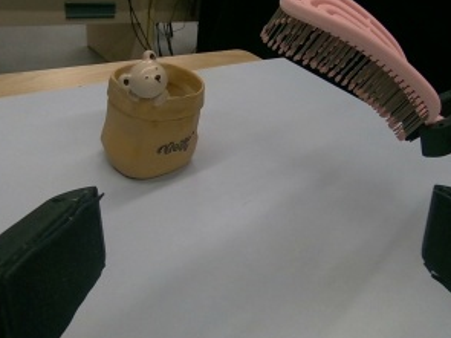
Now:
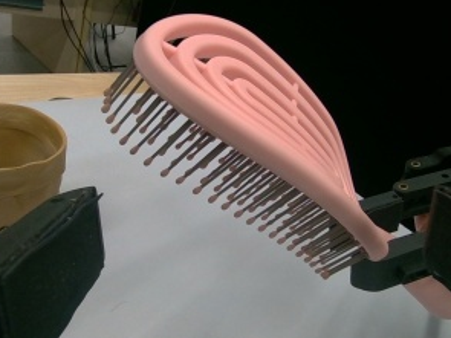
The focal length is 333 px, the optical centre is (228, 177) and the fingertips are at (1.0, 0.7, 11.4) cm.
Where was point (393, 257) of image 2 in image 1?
out of view
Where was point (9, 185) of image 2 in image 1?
[177, 110]
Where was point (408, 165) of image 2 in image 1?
out of view
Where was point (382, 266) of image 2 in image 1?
[444, 133]
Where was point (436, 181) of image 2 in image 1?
out of view
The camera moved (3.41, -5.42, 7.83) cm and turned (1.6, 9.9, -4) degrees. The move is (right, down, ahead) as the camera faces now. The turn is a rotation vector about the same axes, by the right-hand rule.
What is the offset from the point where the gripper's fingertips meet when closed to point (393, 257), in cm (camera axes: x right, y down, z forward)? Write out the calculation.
In image 1: out of view, so can't triangulate
Estimated depth ≈ 14.3 cm
Right of the camera = (x - centre x) × depth / focal length = (393 - 228) × 14.3 / 333 = 7.1 cm
Down from the camera = (y - centre y) × depth / focal length = (257 - 177) × 14.3 / 333 = 3.4 cm
Offset = (right, down, depth) - fingertips = (7.1, 3.4, 14.3) - (1.0, 0.7, 11.4) = (6.1, 2.7, 2.9) cm
Between the fingers? no
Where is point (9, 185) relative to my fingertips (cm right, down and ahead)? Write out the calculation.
In image 1: (177, 110)
Lens distortion: small
Corrected for the turn = (177, 110) rotated by (-1.6, -9.9, 4) degrees = (121, 111)
Shift in x = 121 - 9 = 112 px
Pixels from centre = 121 - 228 = -107 px
Depth = (focal length × move right - pixels from centre × move ahead) / shift = (333 × 3.41 - (-107) × 7.83) / 112 = (1135.53 - (-837.81)) / 112 = 1973.34 / 112 = 17.6 cm
Right of the camera = (x - centre x) × depth / focal length = (9 - 228) × 17.6 / 333 = -11.6 cm
Down from the camera = (y - centre y) × depth / focal length = (185 - 177) × 17.6 / 333 = 0.4 cm
Offset = (right, down, depth) - fingertips = (-11.6, 0.4, 17.6) - (1.0, 0.7, 11.4) = (-12.6, -0.3, 6.2) cm
Between the fingers? no
